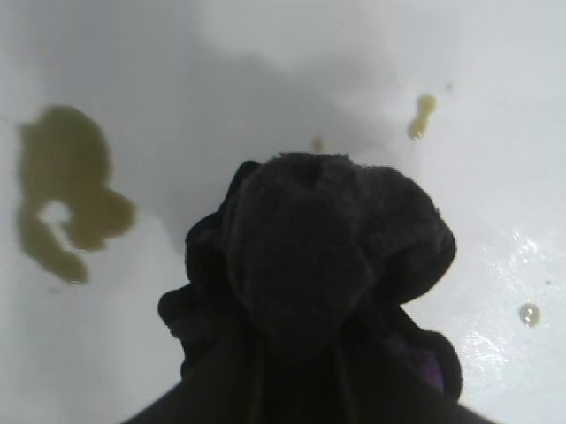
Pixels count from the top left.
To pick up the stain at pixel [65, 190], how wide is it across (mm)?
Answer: Probably around 46 millimeters.
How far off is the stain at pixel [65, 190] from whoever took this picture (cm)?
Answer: Depth: 19.7 centimeters.
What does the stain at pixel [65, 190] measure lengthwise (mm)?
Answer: 78 millimeters or so.
